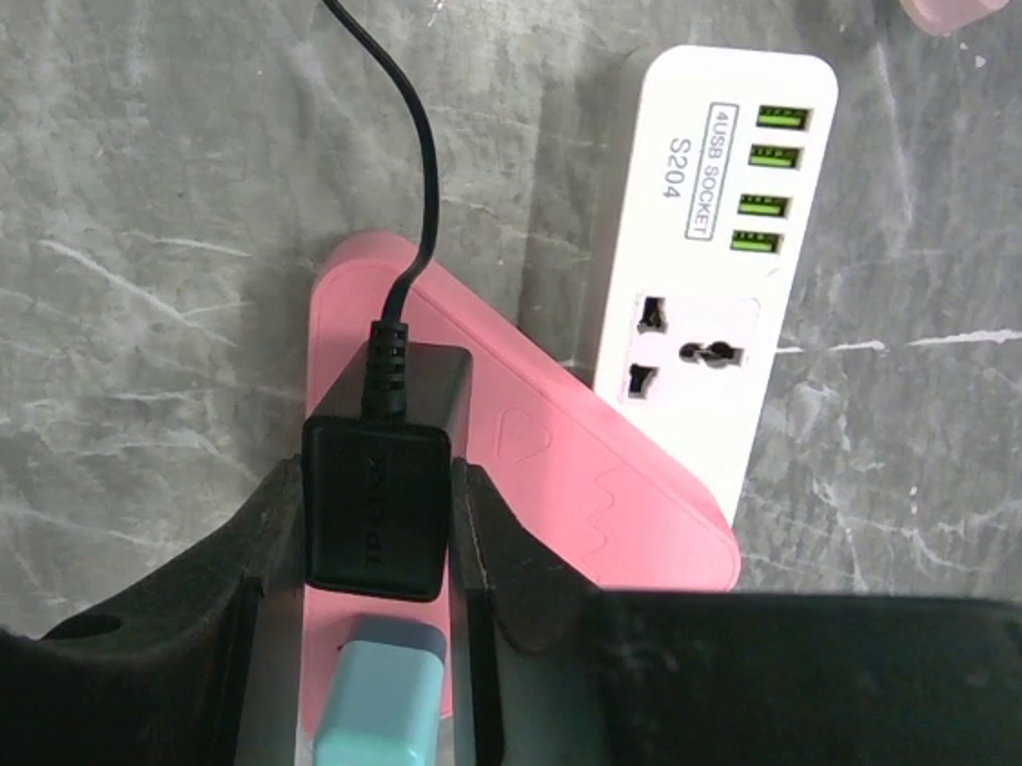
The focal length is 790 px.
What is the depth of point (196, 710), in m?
0.061
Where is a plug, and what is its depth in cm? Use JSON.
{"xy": [374, 456], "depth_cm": 13.3}
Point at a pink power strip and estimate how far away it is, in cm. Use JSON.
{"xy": [599, 492], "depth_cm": 19.9}
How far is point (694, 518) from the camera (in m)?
0.201
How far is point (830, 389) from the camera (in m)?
0.297
